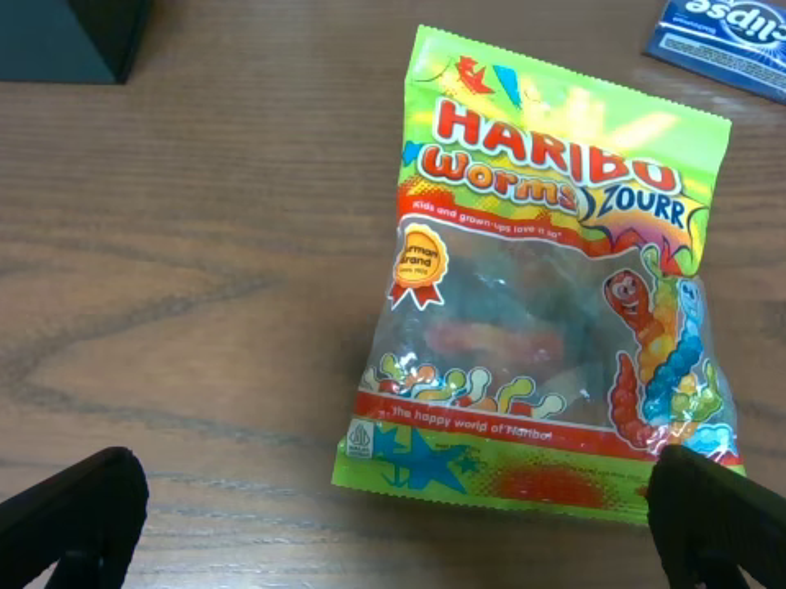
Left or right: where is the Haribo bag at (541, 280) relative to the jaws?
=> right
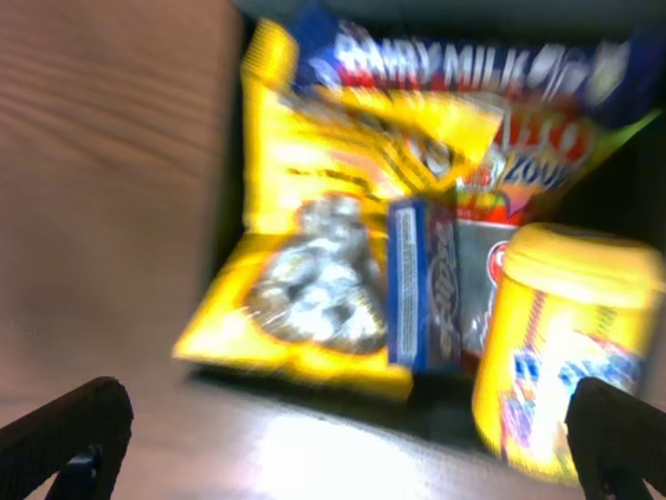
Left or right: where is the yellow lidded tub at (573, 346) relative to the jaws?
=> right
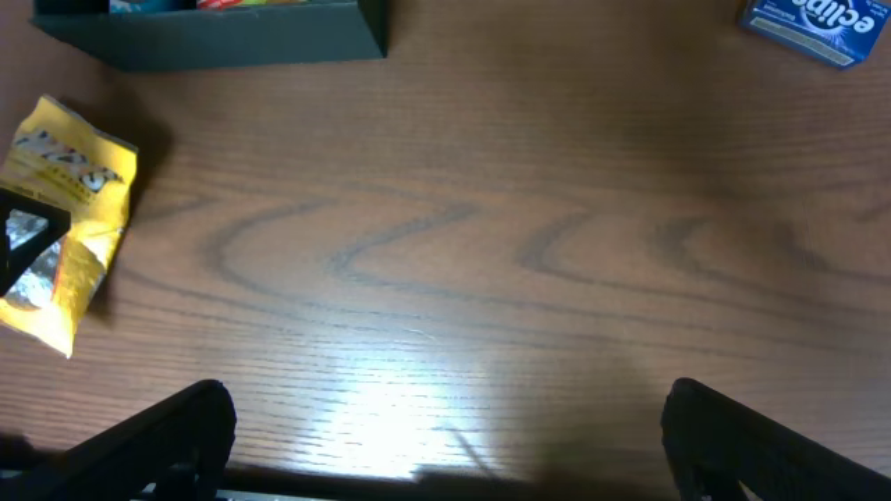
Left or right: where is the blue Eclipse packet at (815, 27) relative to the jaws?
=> right
